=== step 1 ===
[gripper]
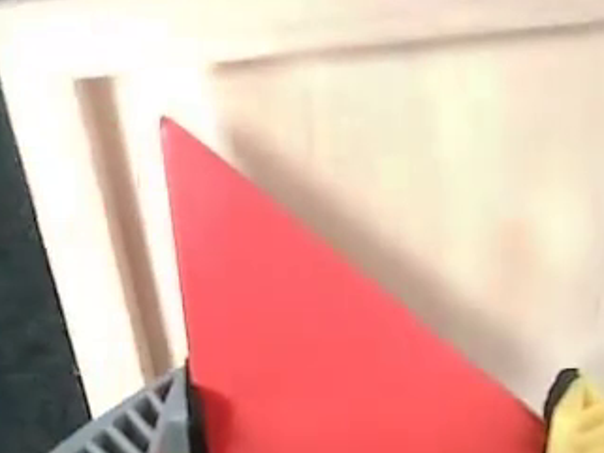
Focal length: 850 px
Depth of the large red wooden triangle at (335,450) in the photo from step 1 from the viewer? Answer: about 114 millimetres
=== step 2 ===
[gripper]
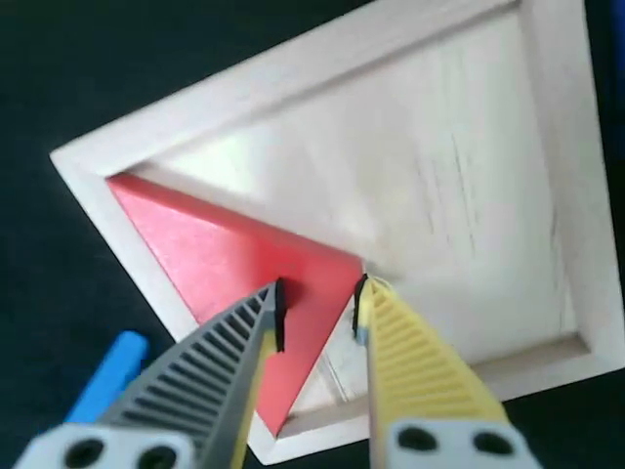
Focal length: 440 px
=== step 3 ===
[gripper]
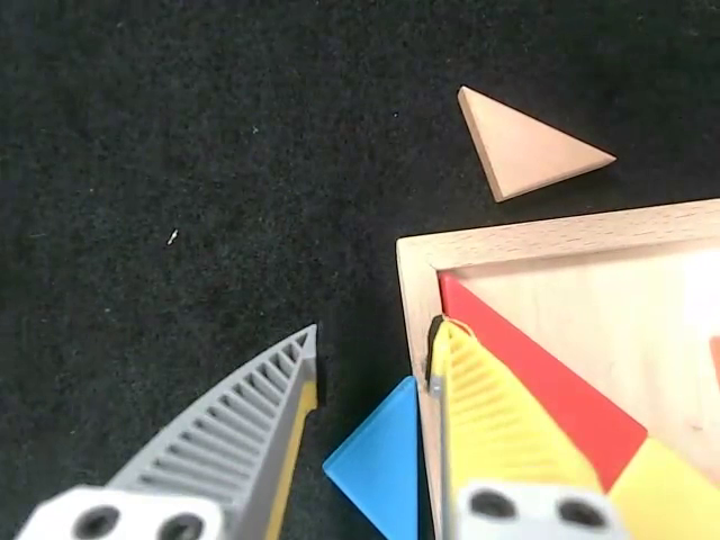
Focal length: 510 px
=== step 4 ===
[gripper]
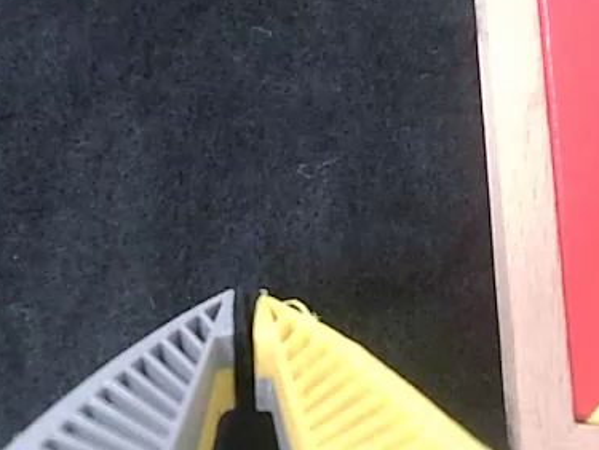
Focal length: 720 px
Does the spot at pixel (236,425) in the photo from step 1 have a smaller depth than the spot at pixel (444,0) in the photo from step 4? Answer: yes
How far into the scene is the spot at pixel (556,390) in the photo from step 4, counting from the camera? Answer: about 129 millimetres
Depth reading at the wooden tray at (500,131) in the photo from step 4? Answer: about 134 millimetres
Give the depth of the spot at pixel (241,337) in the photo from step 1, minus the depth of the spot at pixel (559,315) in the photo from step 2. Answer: -21 millimetres
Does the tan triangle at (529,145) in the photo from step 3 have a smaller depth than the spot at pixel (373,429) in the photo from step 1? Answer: no
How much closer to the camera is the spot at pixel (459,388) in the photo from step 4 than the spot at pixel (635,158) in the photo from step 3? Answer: 20 millimetres
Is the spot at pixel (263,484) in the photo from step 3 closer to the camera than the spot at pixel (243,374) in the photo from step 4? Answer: yes
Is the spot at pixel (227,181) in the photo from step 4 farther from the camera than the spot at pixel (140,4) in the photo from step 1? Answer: yes
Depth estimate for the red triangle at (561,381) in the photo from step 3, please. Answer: about 136 millimetres
